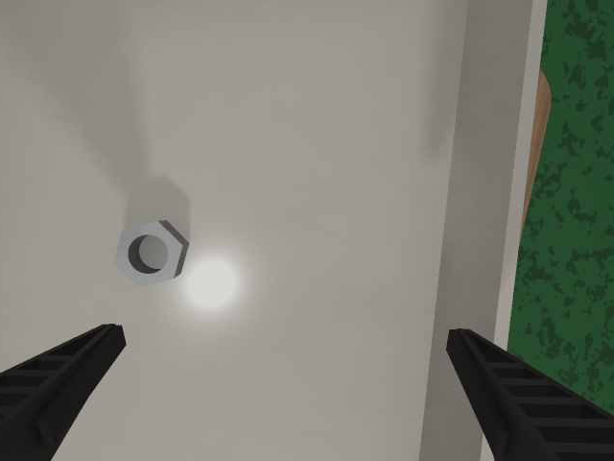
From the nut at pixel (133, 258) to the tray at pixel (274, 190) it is 52 millimetres.
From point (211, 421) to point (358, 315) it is 65 millimetres.
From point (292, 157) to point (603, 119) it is 123 millimetres.
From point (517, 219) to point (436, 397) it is 71 millimetres.
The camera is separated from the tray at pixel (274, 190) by 134 millimetres.
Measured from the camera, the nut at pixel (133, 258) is 126 millimetres away.
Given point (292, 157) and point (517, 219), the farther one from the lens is point (292, 157).
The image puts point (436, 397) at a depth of 135 millimetres.
